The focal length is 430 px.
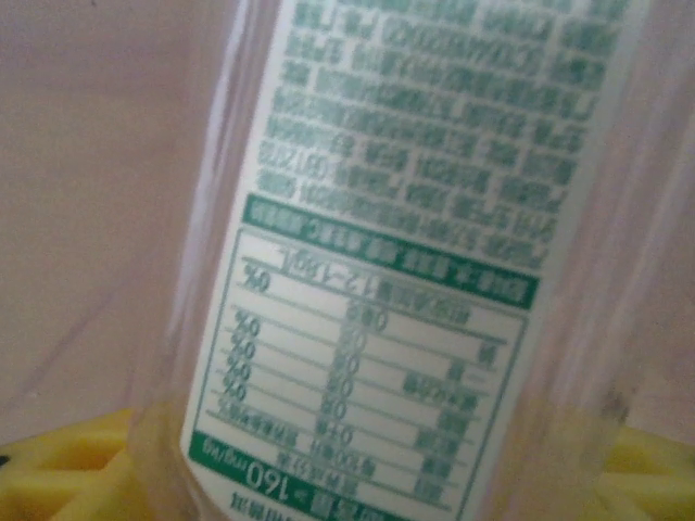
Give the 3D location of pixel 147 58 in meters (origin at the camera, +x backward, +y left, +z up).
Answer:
(-0.228, 0.107, 0.109)

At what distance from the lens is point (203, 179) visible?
0.682 feet

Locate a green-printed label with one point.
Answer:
(380, 271)

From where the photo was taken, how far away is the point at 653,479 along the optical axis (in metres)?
0.059

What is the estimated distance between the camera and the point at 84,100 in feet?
0.769

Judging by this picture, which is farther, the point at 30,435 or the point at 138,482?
the point at 30,435

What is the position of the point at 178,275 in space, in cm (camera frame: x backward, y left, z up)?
(-21.2, 8.3, -0.7)

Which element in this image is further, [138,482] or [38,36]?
[38,36]

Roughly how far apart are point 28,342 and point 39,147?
0.367 ft

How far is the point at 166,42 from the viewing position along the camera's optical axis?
226mm

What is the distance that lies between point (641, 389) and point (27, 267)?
1.072 feet

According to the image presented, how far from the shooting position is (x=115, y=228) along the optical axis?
23.3 cm

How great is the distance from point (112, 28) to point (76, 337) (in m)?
0.172

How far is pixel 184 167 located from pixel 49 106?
0.314 ft

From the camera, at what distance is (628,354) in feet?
0.614

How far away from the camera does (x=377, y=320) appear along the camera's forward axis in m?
0.061

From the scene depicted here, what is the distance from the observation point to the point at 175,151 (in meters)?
0.226

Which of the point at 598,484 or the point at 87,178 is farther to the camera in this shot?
the point at 87,178
